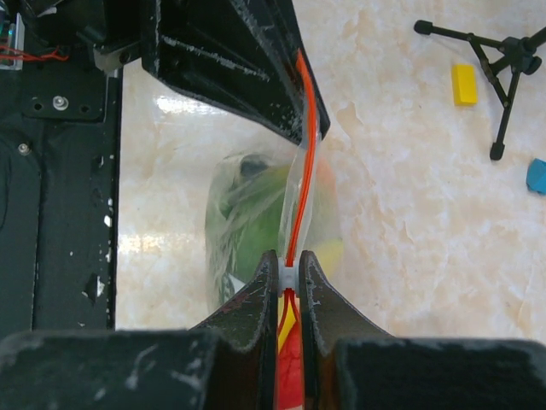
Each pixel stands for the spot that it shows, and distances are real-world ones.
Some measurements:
Point (405, 24) and point (442, 38) sit about 5.3 cm from each other.
Seen from the camera, point (190, 126) lies at a depth of 39.3 cm.
The real-world distance between point (190, 126) and point (48, 301) is approximately 21.0 cm.
Looking at point (405, 24) and point (9, 20), the one further back is point (405, 24).
The distance between the camera and point (48, 301) comes out to 34.7 cm.
The distance between the lens and point (269, 155) is 39.9 cm.
Point (84, 306) and point (9, 20) are 28.4 cm apart.
Between point (84, 306) and point (442, 38), the greater distance from the camera belongs to point (442, 38).
